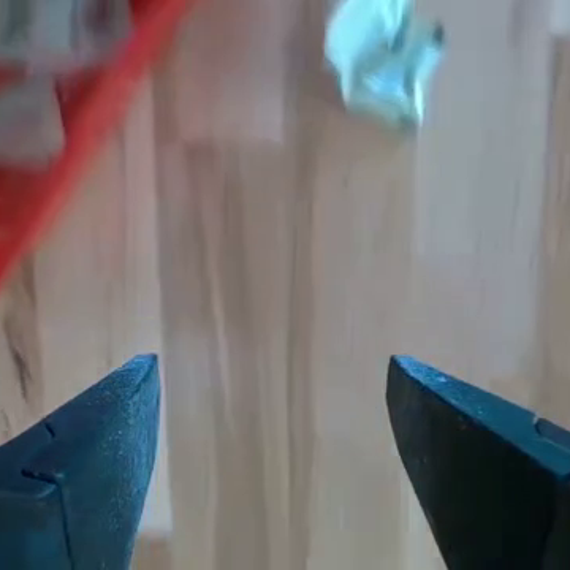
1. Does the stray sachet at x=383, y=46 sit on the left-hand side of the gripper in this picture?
no
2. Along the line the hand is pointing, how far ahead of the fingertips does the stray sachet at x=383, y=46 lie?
7.5 cm
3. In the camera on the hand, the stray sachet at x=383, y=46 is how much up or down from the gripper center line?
up by 6.9 cm
